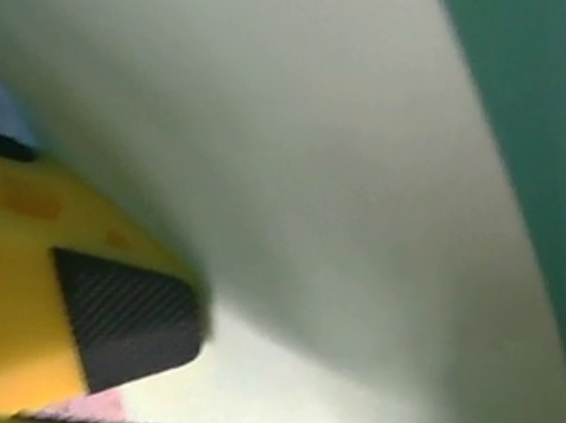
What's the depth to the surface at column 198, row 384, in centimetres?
12.6

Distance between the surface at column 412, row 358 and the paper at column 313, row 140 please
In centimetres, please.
2.9

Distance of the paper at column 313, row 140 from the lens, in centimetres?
8.7

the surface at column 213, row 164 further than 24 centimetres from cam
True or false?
false

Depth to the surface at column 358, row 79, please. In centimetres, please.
7.9

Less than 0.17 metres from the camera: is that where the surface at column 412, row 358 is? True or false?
true

